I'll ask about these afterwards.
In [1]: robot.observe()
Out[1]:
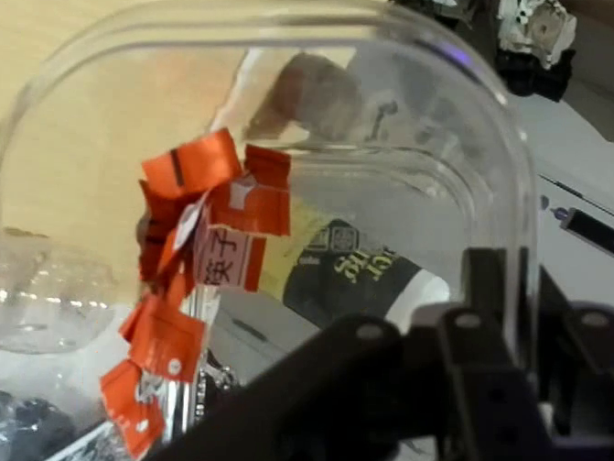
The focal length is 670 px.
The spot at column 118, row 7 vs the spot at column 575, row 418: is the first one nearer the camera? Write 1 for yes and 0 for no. 0
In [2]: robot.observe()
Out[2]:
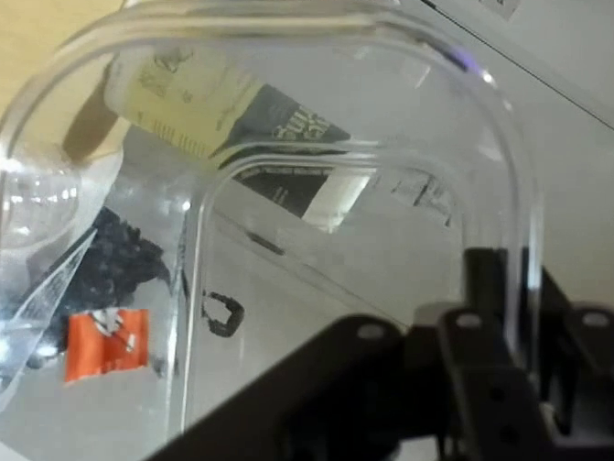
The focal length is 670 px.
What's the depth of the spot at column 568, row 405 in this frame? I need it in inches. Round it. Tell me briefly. Roughly 5 inches.
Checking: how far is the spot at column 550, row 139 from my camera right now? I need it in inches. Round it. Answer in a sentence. The camera is 88 inches from the spot at column 550, row 139.
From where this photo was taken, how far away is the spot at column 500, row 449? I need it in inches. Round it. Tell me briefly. 3 inches from the camera.
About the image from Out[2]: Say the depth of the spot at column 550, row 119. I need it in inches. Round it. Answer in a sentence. It's about 87 inches away.
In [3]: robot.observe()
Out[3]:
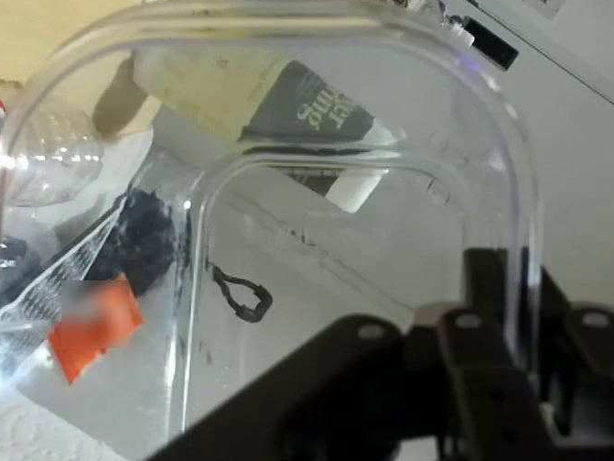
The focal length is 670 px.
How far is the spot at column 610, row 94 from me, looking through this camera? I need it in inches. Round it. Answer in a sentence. The spot at column 610, row 94 sits about 85 inches away.
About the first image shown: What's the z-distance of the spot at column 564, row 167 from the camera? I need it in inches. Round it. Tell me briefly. About 83 inches.
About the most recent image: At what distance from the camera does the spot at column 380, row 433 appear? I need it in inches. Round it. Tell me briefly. Roughly 5 inches.
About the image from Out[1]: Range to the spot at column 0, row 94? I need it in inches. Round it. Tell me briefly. Looks like 14 inches.
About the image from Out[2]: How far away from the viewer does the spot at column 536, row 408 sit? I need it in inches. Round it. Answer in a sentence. The spot at column 536, row 408 sits about 4 inches away.
